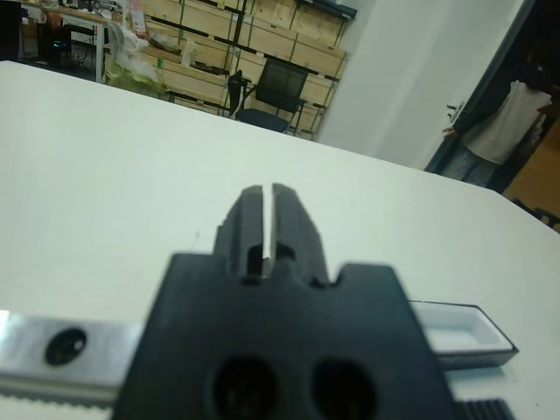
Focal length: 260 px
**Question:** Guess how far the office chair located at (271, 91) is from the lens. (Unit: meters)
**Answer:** Roughly 2.456 meters

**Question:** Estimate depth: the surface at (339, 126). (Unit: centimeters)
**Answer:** Roughly 277.3 centimeters

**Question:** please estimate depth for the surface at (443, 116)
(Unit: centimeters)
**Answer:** Roughly 249.9 centimeters

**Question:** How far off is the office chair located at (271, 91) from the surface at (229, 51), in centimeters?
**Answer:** Roughly 61.2 centimeters

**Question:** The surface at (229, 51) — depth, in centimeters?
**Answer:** Roughly 255.0 centimeters

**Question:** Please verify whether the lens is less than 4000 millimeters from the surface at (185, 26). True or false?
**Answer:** True

